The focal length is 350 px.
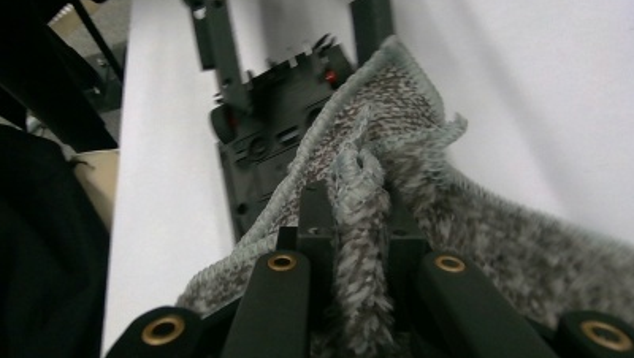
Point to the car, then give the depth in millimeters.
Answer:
(267, 135), 147 millimeters

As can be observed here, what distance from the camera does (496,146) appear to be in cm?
15.9

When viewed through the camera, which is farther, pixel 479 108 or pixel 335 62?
pixel 479 108

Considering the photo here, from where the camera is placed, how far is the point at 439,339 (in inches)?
2.44

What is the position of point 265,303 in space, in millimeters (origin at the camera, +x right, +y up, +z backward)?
(-9, -21, -58)

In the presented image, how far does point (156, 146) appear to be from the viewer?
19.2cm

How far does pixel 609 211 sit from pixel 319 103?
0.123 metres

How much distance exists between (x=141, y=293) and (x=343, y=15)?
192mm

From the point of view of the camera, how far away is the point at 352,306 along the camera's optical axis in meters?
0.069

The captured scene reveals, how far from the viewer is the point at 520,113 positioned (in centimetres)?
16.5

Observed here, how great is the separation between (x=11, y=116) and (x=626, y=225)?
1.341m

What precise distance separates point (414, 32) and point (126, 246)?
193 mm

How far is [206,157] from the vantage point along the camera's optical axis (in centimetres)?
18.3

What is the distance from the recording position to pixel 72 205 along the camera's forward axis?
0.883ft

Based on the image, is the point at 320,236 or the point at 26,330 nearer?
the point at 320,236

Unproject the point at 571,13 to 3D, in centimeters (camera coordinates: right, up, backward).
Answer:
(13.6, 8.9, -18.6)

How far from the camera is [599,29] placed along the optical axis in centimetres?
17.9
